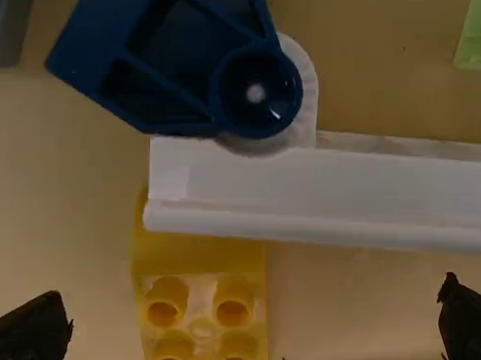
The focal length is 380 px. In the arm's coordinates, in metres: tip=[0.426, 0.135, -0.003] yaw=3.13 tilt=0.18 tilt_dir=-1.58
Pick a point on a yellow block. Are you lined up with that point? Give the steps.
Yellow block: pixel (203, 328)
Where the gripper would land: (254, 308)
Offset right in the picture ≈ -0.013 m
Offset up in the picture ≈ -0.005 m
Picture right, in the arm's axes = (cos(yaw), sin(yaw)) = (cos(3.13), sin(3.13)) = (-1.000, 0.012)
Picture up, in the arm's axes = (-sin(yaw), cos(yaw)) = (-0.012, -1.000)
Move = offset right * picture right + offset up * picture up = -0.013 * (-1.000, 0.012) + (-0.005) * (-0.012, -1.000) = (0.013, 0.005) m
Goal = tip + move = (0.426, 0.135) + (0.013, 0.005) = (0.439, 0.140) m
Distance to move = sqrt(0.013^2 + 0.005^2) = 0.014 m
Lined up (within 0.02 m)? 0.014 < 0.02, so yes
